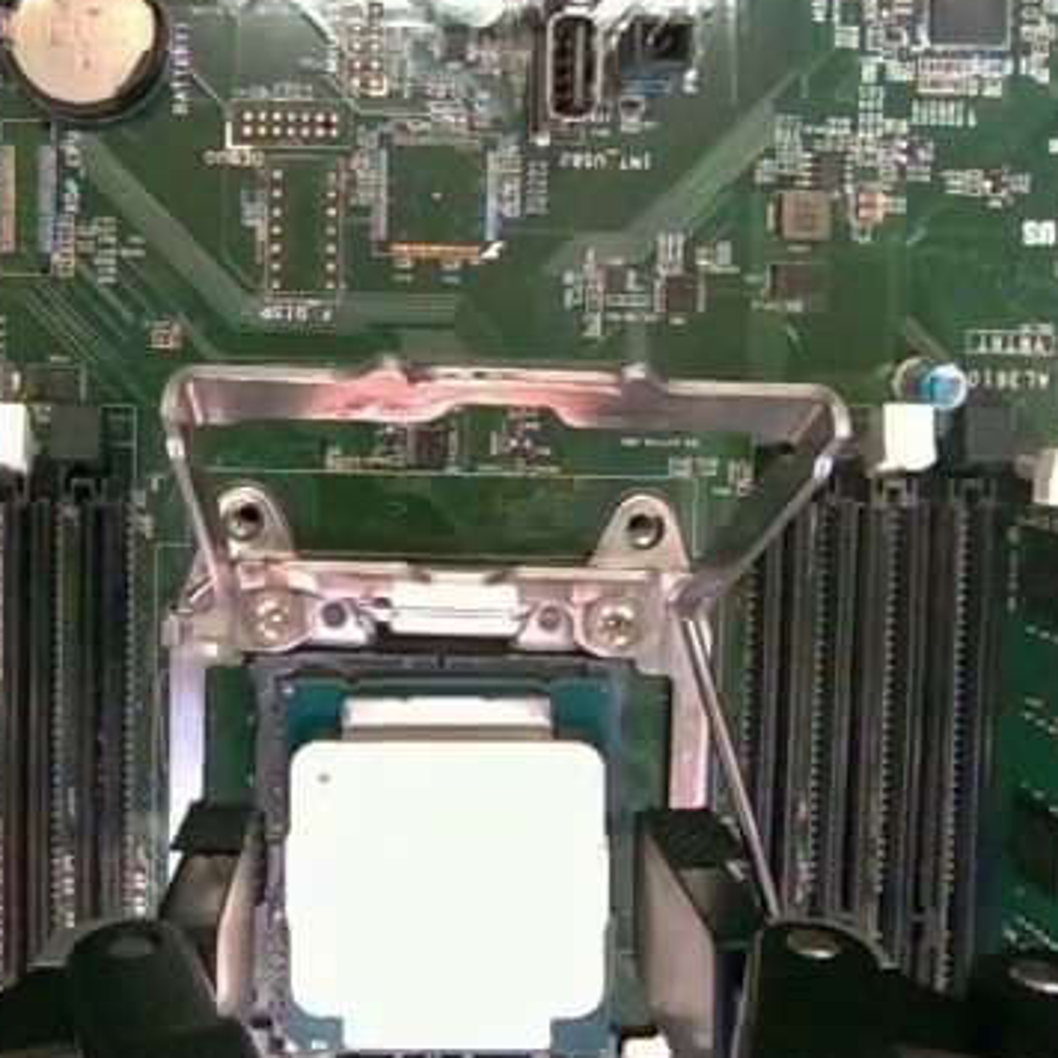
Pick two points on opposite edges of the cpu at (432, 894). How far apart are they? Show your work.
True span: about 4.3 cm
Opposite edges: (286, 894), (607, 894)
Span in the image = 607 - 286 = 321 px
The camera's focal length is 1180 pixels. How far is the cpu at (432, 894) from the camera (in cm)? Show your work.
Depth = focal length * true span / span in the image = 1180 * 4.3 / 321 = 15.8 cm
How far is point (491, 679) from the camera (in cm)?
15.9
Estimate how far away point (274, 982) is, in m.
0.159
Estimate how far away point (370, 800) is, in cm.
15.5
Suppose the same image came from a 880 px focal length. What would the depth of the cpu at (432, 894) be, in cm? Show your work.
Depth = focal length * true span / span in the image = 880 * 4.3 / 321 = 11.8 cm
